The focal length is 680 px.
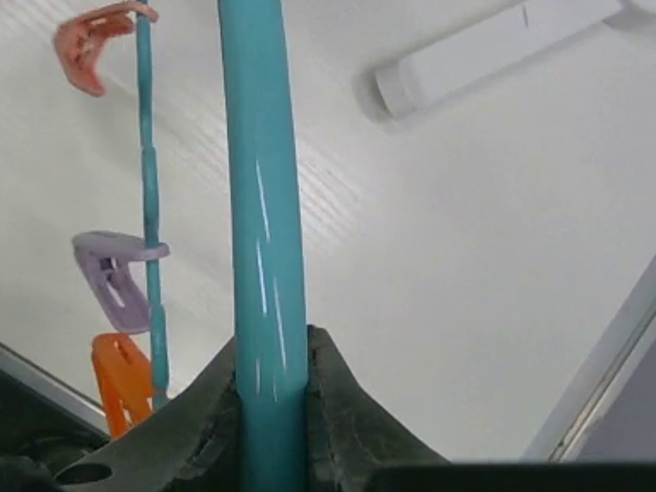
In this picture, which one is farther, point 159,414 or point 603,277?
point 603,277

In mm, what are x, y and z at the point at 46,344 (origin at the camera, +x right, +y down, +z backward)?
(-142, 50, -336)

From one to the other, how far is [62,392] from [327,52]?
0.227m

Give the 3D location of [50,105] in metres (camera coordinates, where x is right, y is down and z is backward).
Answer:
(-0.136, -0.069, -0.327)

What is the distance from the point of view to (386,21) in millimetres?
375

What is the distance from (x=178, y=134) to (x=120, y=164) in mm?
33

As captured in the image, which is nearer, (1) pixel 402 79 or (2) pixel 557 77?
(1) pixel 402 79

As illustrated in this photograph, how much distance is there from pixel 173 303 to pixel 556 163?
0.794 ft

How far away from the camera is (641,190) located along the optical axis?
0.435m

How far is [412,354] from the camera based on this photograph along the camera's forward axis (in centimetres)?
39.7

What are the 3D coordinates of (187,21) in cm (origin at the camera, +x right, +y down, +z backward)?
(-7.2, -11.5, -34.3)

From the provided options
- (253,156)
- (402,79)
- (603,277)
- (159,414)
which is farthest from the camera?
(603,277)

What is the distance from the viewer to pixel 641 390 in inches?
18.85

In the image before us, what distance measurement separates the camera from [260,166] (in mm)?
114

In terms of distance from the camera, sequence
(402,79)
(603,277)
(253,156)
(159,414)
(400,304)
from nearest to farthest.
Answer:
(159,414) → (253,156) → (402,79) → (400,304) → (603,277)

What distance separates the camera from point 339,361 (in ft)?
0.392

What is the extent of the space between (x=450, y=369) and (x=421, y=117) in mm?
150

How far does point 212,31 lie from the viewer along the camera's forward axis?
1.140ft

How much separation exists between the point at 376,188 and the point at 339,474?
317 millimetres

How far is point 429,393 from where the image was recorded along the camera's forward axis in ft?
1.322

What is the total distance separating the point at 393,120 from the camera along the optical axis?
381 mm

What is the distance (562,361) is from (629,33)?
20.8cm

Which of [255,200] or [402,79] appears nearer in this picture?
[255,200]
